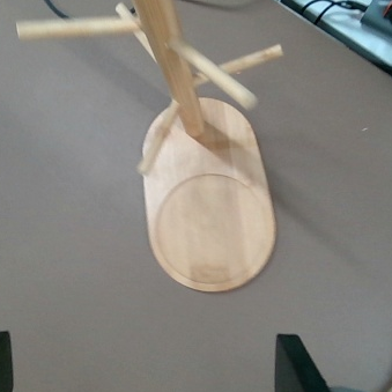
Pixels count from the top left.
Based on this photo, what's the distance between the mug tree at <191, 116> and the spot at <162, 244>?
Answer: 14.7 centimeters or so.
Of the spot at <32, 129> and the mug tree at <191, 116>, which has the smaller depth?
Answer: That's the mug tree at <191, 116>.
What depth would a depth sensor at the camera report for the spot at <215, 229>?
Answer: That's 49.2 centimeters.
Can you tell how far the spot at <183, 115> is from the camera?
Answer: It's 43.9 centimeters away.
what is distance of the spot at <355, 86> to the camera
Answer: I'd estimate 51.3 centimeters.
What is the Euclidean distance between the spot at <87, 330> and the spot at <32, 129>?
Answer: 24.8 centimeters
